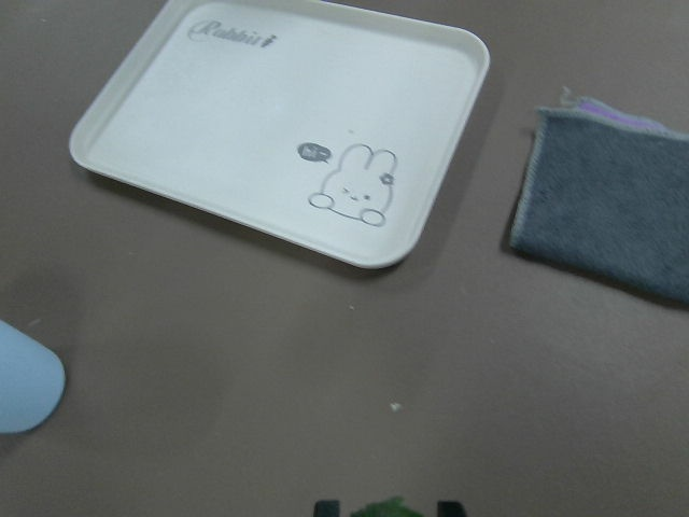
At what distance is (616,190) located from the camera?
332 millimetres

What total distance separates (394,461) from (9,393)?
228 millimetres

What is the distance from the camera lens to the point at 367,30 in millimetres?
434

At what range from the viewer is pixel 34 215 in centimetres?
40.7

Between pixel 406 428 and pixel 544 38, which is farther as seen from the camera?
pixel 544 38

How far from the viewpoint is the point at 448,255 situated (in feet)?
1.11

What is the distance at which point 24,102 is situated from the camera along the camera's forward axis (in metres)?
0.46

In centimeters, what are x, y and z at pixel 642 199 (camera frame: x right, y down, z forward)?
(19.4, -3.7, 32.6)

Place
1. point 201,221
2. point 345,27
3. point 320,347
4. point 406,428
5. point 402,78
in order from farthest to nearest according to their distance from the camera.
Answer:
1. point 345,27
2. point 402,78
3. point 201,221
4. point 320,347
5. point 406,428

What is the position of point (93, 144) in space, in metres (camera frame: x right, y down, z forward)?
(-0.217, -0.096, 0.426)

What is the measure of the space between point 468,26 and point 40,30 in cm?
42.4

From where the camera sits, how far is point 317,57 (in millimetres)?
431

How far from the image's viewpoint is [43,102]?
46.0cm

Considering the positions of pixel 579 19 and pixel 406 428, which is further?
pixel 579 19

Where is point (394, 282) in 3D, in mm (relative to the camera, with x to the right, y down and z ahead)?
(33, 18, 338)

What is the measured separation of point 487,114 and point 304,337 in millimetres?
218

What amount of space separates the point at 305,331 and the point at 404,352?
2.64 inches

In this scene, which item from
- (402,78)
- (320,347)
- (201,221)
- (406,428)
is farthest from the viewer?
(402,78)

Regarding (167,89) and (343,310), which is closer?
(343,310)

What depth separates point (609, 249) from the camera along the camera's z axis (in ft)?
1.03

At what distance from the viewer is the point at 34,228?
15.79 inches

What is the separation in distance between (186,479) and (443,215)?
23.9cm

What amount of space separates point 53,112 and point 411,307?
1.222ft
